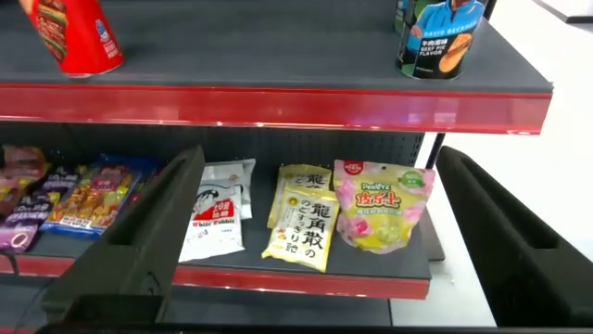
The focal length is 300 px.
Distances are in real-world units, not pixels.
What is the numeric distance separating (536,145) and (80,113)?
2.061 metres

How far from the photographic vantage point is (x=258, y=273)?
0.620 meters

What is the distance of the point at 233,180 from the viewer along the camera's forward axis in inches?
28.49

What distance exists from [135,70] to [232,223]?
402 millimetres

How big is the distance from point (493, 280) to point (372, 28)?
39.3 cm

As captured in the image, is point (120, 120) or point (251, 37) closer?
point (120, 120)

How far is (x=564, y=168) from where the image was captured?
158.1cm

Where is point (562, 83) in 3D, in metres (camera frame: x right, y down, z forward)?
(1.772, -0.576, 2.052)

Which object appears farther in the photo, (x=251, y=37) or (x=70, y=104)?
(x=251, y=37)

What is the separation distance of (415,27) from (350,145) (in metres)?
0.492

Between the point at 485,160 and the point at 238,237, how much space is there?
4.879 feet

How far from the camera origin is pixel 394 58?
13.28 inches

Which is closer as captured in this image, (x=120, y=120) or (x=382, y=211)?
(x=120, y=120)

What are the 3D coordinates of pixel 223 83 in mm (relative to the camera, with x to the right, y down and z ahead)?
(-75, -87, 308)

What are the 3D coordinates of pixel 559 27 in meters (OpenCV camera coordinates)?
(2.182, -1.193, 2.565)

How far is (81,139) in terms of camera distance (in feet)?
2.633

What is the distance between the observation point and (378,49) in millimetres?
358

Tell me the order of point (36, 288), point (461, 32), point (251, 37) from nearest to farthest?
point (461, 32) < point (251, 37) < point (36, 288)

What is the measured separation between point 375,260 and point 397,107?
41.8cm

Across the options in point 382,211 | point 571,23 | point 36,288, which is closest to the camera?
point 382,211

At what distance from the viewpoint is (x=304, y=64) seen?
33.4cm

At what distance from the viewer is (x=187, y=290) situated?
102.0cm

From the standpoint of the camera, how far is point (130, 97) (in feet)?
1.031
